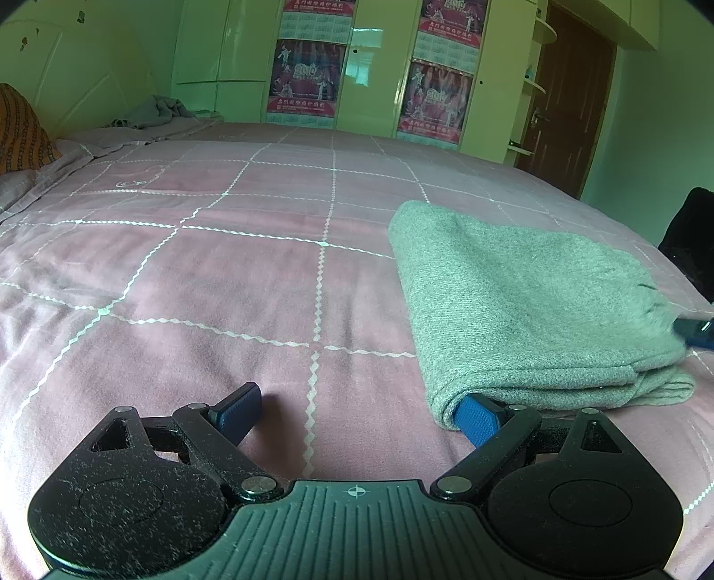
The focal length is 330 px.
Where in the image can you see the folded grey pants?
[527, 303]

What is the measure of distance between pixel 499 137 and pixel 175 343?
2177 millimetres

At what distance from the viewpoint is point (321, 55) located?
4.766 ft

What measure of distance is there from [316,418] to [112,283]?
189 mm

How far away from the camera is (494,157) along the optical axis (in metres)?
1.87

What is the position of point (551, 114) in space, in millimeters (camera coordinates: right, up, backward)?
(1588, 1527, -2083)

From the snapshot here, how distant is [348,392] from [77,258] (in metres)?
0.27

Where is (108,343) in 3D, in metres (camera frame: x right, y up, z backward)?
(-0.151, -0.026, -0.158)

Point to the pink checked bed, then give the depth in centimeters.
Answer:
[201, 276], 23.7 centimeters

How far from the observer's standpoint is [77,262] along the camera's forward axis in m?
0.22

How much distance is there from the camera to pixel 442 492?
0.06 meters

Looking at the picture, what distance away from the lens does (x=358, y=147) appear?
3.119 ft

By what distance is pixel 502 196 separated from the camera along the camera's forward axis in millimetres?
725

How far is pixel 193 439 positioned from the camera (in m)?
0.08

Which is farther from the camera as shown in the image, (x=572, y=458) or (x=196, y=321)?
(x=196, y=321)

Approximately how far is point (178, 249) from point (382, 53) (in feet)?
5.96

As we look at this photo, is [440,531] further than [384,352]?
No

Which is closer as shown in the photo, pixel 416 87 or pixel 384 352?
pixel 384 352

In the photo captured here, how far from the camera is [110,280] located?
0.678ft
